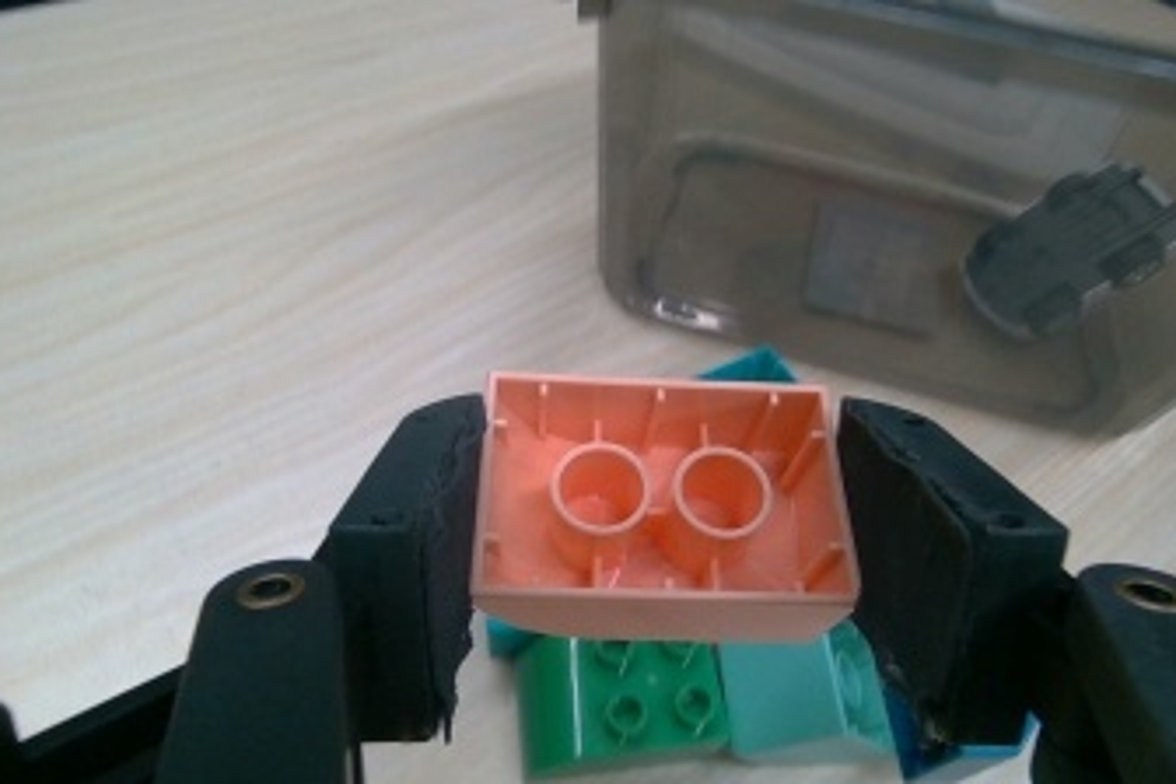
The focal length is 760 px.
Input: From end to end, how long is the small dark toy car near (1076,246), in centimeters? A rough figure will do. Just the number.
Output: 5
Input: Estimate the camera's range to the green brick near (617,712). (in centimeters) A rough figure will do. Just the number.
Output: 18
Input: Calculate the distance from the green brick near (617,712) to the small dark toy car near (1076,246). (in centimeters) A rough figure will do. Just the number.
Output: 17
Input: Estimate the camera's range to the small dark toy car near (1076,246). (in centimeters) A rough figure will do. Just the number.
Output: 20
